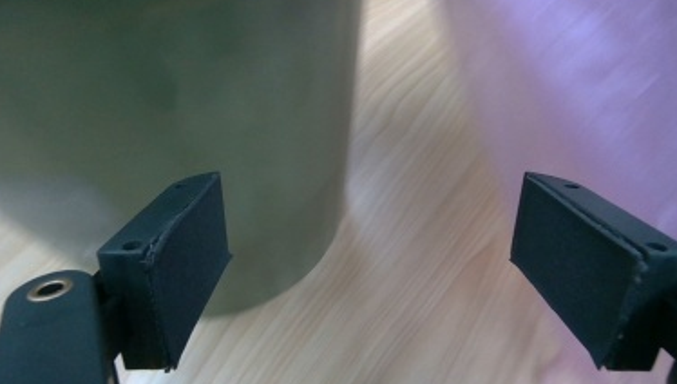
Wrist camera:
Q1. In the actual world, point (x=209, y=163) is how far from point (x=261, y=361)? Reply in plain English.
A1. I get 11.6cm.

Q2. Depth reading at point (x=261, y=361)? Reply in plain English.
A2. The camera is 19.7cm from point (x=261, y=361).

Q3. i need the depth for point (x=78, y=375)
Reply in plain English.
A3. Its depth is about 4.5cm.

